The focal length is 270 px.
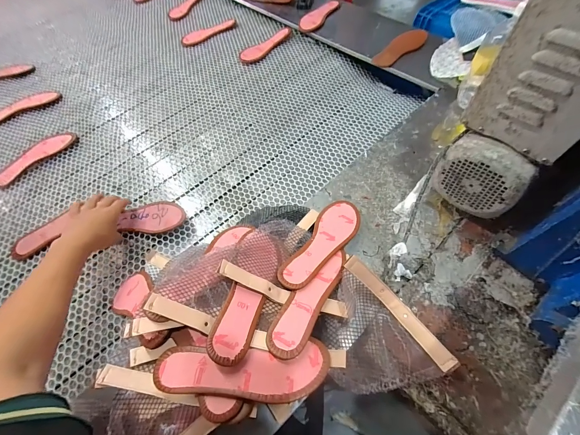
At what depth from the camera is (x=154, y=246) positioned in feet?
1.927

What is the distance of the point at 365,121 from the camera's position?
744mm

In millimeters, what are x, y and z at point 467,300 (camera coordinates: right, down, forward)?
(295, 137, 440)

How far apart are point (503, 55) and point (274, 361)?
505 mm

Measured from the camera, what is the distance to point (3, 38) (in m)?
1.084

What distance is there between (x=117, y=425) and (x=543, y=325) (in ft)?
1.926

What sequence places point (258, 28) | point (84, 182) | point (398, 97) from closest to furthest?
1. point (84, 182)
2. point (398, 97)
3. point (258, 28)

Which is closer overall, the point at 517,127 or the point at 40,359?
the point at 40,359

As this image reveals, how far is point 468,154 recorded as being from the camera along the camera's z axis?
0.428 m

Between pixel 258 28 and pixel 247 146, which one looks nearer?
pixel 247 146

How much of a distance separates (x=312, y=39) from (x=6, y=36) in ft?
4.099

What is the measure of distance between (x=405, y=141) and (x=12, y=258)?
0.926m

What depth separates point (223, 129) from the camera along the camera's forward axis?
0.752 metres

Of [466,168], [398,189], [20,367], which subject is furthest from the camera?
[398,189]

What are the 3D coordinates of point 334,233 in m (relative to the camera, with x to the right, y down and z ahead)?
(0.085, 0.031, 0.504)

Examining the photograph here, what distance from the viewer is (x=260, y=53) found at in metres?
0.920

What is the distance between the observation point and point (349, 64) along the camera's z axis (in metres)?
0.892

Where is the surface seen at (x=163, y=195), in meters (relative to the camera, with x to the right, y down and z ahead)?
(-0.313, -0.054, 0.655)

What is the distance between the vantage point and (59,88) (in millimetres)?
903

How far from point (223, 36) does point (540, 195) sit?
1092 mm

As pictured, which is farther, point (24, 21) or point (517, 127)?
point (24, 21)

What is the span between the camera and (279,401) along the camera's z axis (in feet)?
1.096

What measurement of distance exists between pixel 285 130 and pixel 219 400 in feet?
2.052
